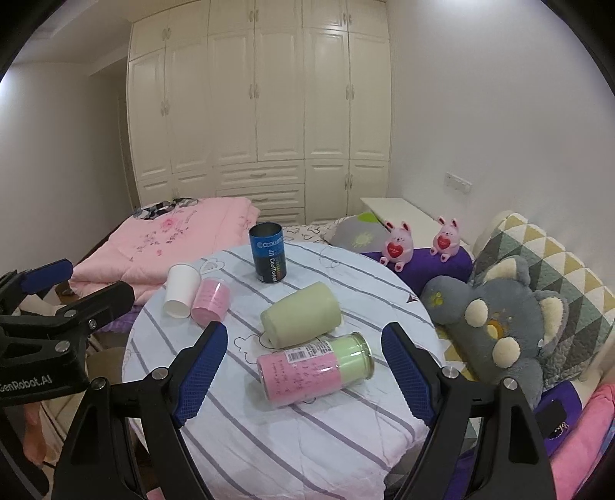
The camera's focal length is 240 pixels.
If the aim is to nudge the pink cup at <211, 300> so it ends up nearer the pink-and-green jar, should the gripper contact the pink cup at <211, 300> on its right or left side from the camera's perspective?
1) right
2) left
-> 2) left
Suppose a depth-based mist overlay is applied to the picture. Which of the pink cup at <211, 300> or the pink-and-green jar would be hidden more by the mist?
1) the pink cup
2) the pink-and-green jar
-> 1) the pink cup
If this were one lens of a stereo pair, which would show the larger disparity between left and right images: the pink-and-green jar or the white cup at <180, 290>?
1) the pink-and-green jar
2) the white cup
-> 1) the pink-and-green jar
In the camera's image, would moving the pink-and-green jar straight to the left head it toward the pink cup at <211, 300>?
1) no
2) yes
-> 2) yes
